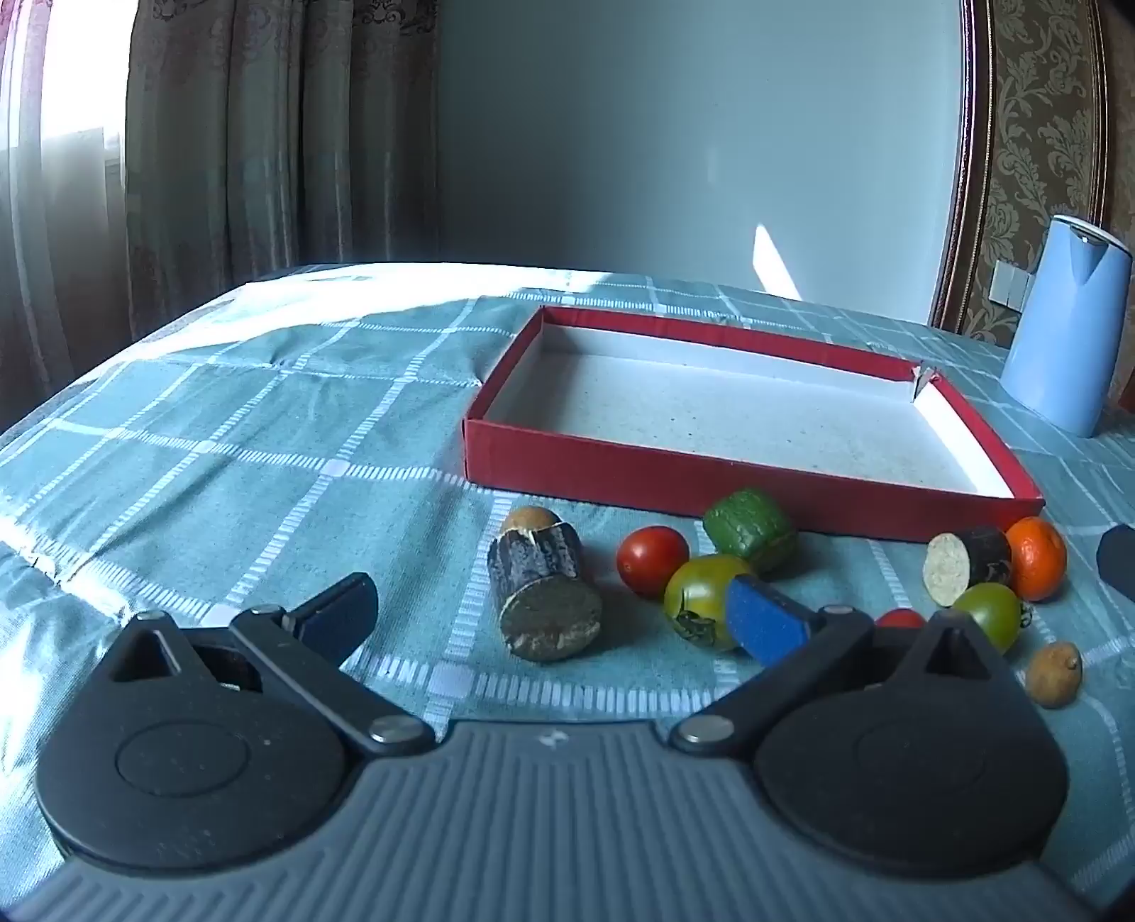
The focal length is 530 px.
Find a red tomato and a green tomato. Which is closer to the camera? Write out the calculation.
Red tomato: at (652, 555), depth ≈ 17.9 cm
Green tomato: at (991, 603), depth ≈ 14.3 cm
Comparison: 14.3 < 17.9
Closer: green tomato
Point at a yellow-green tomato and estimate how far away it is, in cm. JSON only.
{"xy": [695, 590], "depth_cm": 16.0}
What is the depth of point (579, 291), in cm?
54.5
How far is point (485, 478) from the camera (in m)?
0.237
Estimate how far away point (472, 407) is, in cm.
23.5
